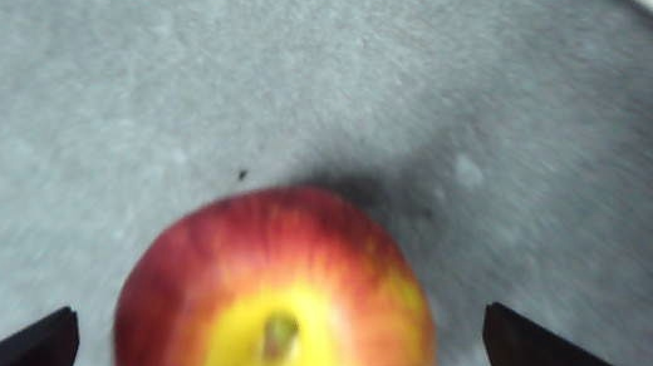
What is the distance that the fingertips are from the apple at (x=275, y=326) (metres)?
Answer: 0.011 metres
